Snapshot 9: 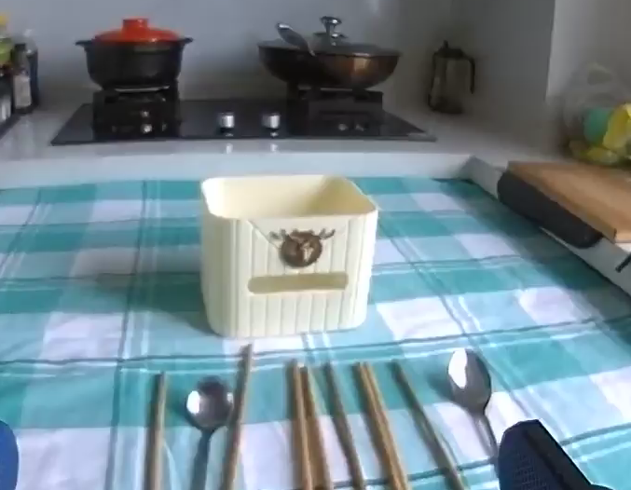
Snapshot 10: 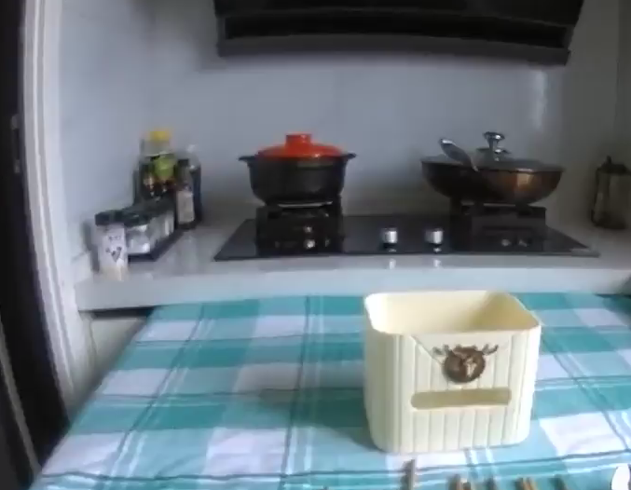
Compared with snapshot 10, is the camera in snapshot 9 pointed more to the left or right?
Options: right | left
right
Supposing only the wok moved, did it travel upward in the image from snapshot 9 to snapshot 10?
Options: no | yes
no
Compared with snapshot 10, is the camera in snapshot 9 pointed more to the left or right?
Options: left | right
right
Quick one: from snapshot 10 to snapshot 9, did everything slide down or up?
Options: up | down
up
